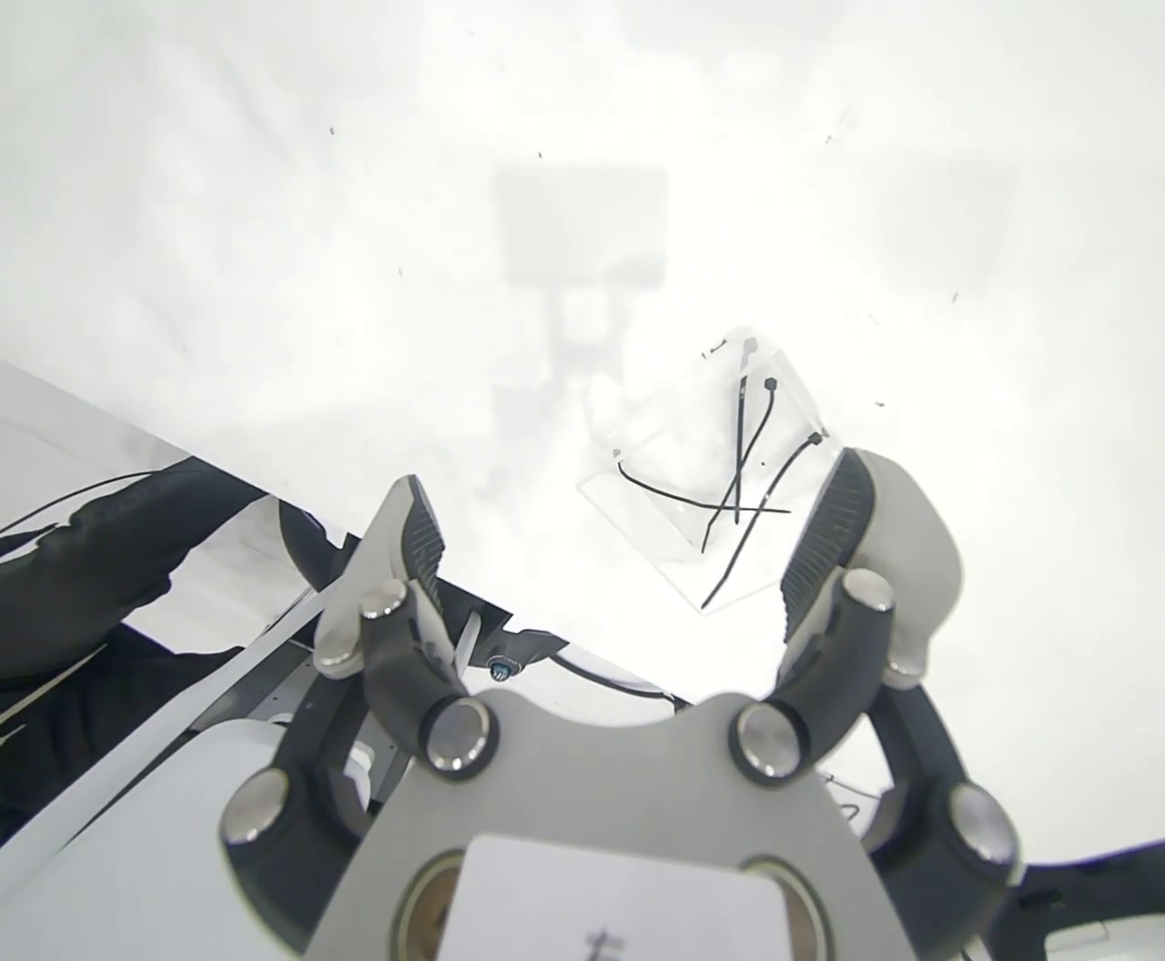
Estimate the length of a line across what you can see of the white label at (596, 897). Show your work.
Physical size ≈ 3.4 cm
Edges: (454, 897), (783, 897)
Size in the image = 783 - 454 = 329 px
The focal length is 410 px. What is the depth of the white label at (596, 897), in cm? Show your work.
Distance = focal length * physical size / size in the image = 410 * 3.4 / 329 = 4.2 cm
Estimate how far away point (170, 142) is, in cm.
15.8
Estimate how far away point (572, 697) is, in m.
1.36
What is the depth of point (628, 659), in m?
0.28
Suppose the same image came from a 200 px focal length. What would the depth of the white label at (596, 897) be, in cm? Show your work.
Distance = focal length * physical size / size in the image = 200 * 3.4 / 329 = 2.1 cm
